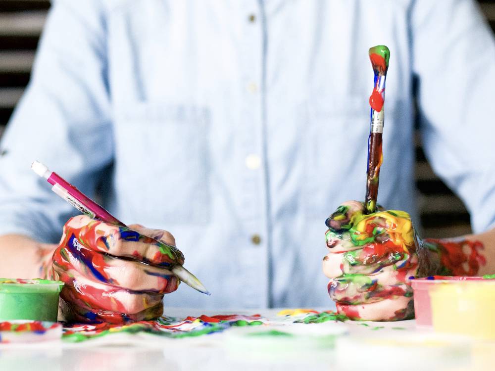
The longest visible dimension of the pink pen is 15cm.
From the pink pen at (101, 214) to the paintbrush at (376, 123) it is 20cm.
